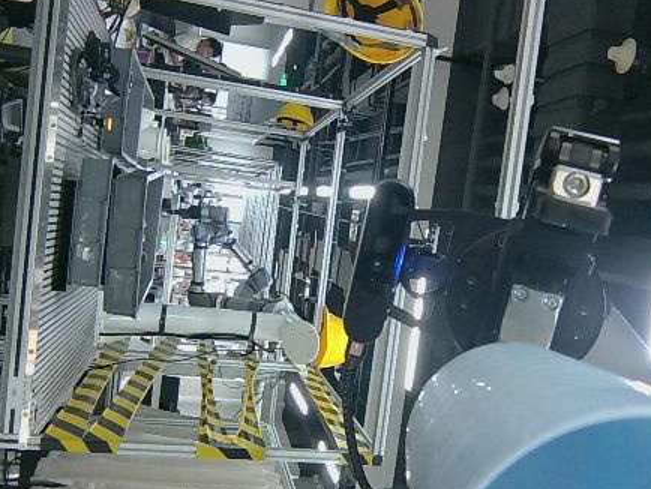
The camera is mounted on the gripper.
(1) Depth estimate for the point at (42, 65), please. Tell me briefly.
Solution: 1.695 meters or so.
(2) Depth estimate for the point at (566, 459), please. Tell me briefly.
Solution: 0.185 meters or so.
(3) Depth estimate for the point at (21, 383), please. Tell me briefly.
Solution: 1.704 meters or so.
(4) Depth estimate for the point at (597, 390), please. Tell me briefly.
Solution: 0.134 meters or so.
(5) Depth estimate for the point at (638, 396), please. Tell me briefly.
Solution: 0.128 meters or so.
(6) Depth estimate for the point at (126, 228), please. Tell me briefly.
Solution: 1.942 meters or so.
(7) What's the camera's distance to the point at (534, 207)? Tell me briefly.
Solution: About 0.249 meters.
(8) The point at (638, 396) to the point at (42, 65), how far? Tell me briefly.
Solution: Roughly 1.783 meters in a straight line.
